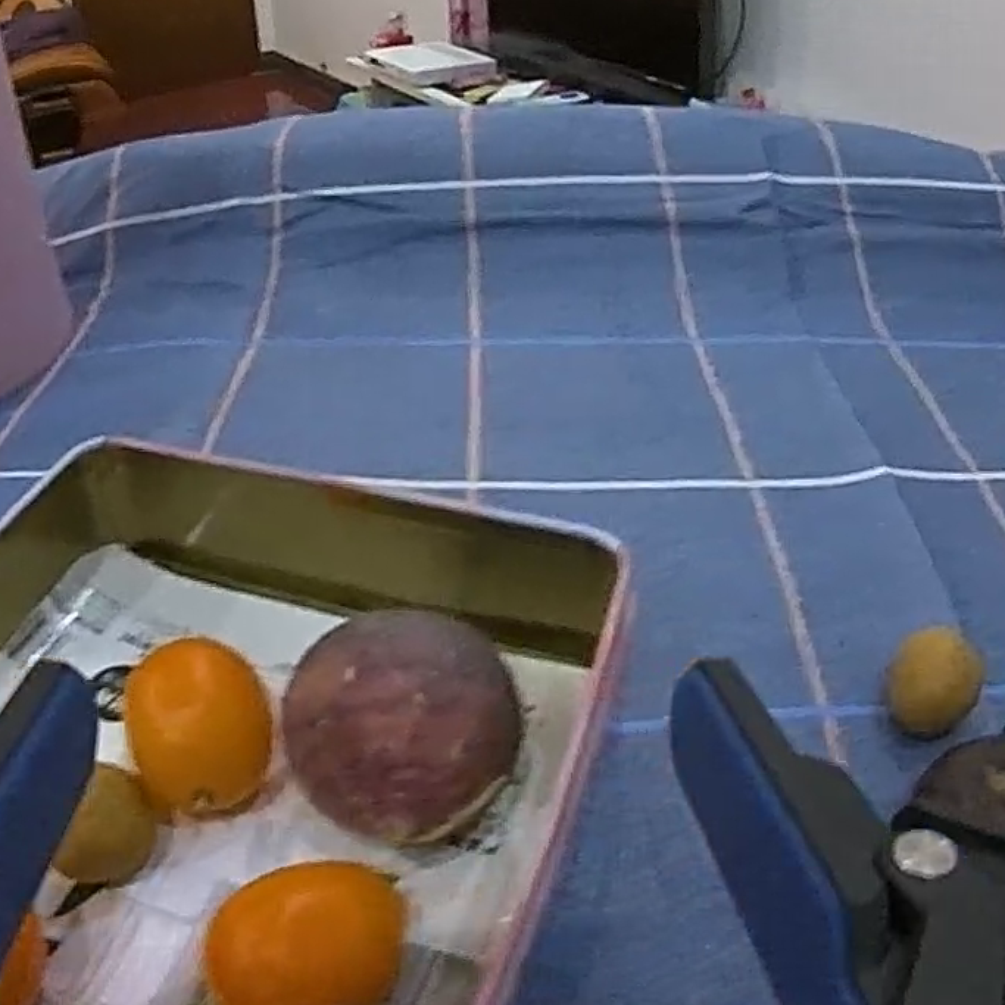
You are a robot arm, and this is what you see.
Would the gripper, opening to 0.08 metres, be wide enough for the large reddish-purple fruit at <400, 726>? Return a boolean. True
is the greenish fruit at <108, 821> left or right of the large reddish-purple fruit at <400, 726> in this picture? Left
